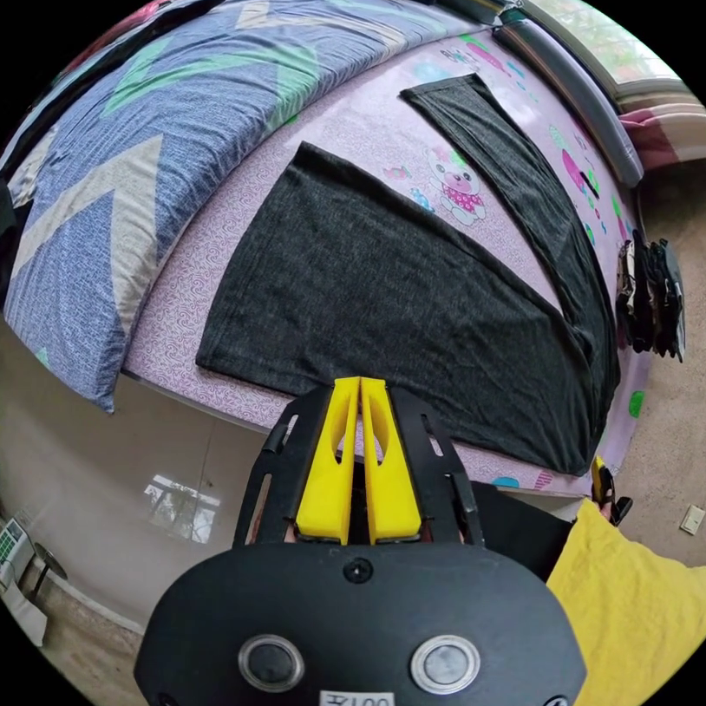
Which sits closer to the camera, point (282, 307) or point (160, 480), in this frame?

point (282, 307)

Going by depth from the camera, is point (526, 352) the nearer one relative to point (182, 340)?

No

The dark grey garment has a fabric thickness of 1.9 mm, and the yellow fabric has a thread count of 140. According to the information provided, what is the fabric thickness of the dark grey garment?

The fabric thickness of the dark grey garment is 1.9 mm.

the depth at the glossy floor located at (175, 509)? [centimeters] Just the number.

74.0

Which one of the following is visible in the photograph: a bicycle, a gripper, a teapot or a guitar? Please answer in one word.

Gripper

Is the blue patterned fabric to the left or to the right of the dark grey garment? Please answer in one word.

Left

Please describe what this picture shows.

A black gripper with yellow fingers is positioned before a pair of dark grey trousers laid out on a pink patterned surface, with blue patterned bedding to the left and yellow fabric at the lower right.

